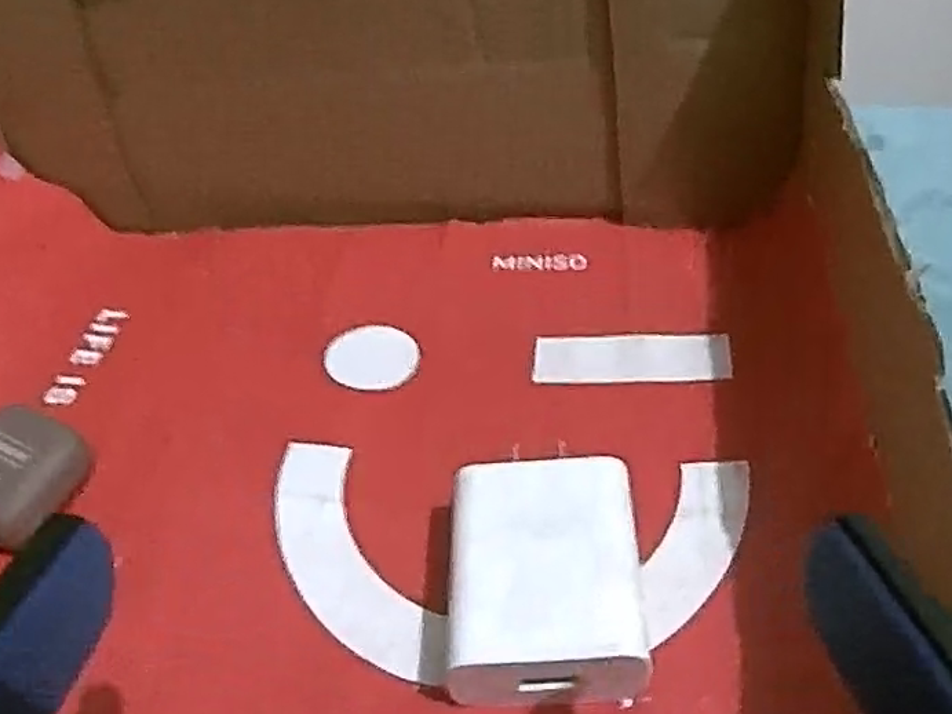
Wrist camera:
How wide should I open the fingers to get around the white charger block? Give it in metres. Just the number.

0.04

